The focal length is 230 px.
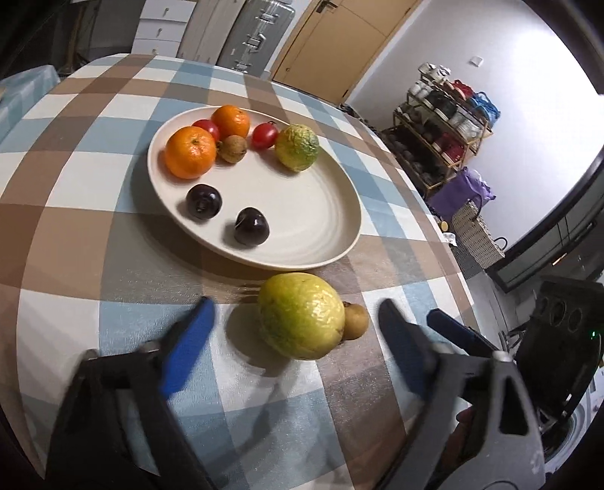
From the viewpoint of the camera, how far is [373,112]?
2.143m

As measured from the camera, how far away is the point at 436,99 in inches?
47.70

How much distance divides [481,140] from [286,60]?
1.882 m

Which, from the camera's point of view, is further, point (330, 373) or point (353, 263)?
point (353, 263)

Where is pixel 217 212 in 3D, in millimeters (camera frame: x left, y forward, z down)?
(54, 154, -16)

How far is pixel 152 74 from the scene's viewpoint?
9.90 inches

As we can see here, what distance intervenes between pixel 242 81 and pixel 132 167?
0.325 m

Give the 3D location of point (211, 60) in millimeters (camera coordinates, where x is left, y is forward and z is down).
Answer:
(591, 1212, -1239)

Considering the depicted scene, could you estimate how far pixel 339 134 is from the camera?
1.342ft

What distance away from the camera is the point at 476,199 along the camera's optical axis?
3.349 ft

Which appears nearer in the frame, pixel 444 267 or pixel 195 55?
pixel 444 267

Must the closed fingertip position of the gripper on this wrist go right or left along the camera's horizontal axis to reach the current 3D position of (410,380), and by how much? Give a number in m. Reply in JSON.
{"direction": "right", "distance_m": 0.045}

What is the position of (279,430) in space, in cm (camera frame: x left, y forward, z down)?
(0.9, 10.0, 11.4)

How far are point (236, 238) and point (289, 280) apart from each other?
53 millimetres

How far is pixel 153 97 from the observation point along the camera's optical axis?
8.62 inches

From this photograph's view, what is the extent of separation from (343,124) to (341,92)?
2.369m

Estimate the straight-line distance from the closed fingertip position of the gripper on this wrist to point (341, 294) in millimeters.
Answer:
67

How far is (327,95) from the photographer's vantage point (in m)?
2.311

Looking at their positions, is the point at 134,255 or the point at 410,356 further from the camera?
the point at 134,255

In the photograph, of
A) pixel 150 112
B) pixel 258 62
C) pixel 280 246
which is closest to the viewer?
pixel 280 246

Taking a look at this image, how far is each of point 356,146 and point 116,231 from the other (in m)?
0.414

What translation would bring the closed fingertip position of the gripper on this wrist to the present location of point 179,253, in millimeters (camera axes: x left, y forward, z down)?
(76, 8, -23)

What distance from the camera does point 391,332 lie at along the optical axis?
95 mm

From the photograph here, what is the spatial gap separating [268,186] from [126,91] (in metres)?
0.248

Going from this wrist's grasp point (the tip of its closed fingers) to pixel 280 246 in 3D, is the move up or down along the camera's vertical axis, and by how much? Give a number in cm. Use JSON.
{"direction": "up", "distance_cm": 2.7}

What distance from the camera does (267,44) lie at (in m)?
1.216

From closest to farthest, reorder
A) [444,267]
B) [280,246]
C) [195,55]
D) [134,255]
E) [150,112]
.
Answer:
[134,255], [280,246], [150,112], [444,267], [195,55]
